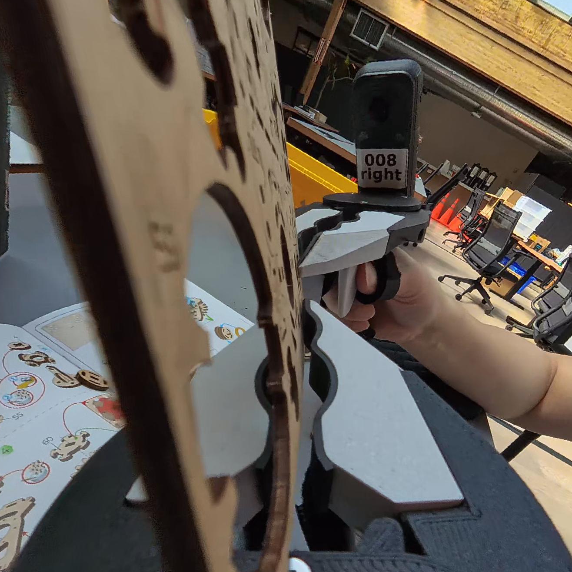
> How much further away from here is the spot at (3, 157) than the spot at (274, 454)? Reply in plain English.
Along the viewing axis, the spot at (3, 157) lies beyond the spot at (274, 454) by 7.1 inches.
> Please report the distance between the lens and the spot at (132, 494). Reply in plain English.
The z-distance from the camera to the spot at (132, 494) is 2.4 inches.
> If I'm looking through this camera, how far away is the spot at (351, 357)? Reply in plain English.
Measured from the camera, the spot at (351, 357) is 3.8 inches away.
> Pick the nearer of the spot at (176, 456) and the spot at (407, 150). Reply in plain English.
Between the spot at (176, 456) and the spot at (407, 150), the one more in the foreground is the spot at (176, 456).
> Less than 1 inch between the lens and the spot at (457, 505)?
no
> Next, the distance between the spot at (457, 505) and the spot at (274, 454). Reply in plain English.
Going straight from the spot at (457, 505) to the spot at (274, 454) covers 1.4 inches.
> Judging from the image, how far is the spot at (407, 150) from the spot at (132, 494)? Reply in plain English.
Measured point to point, the spot at (407, 150) and the spot at (132, 494) are 10.5 inches apart.
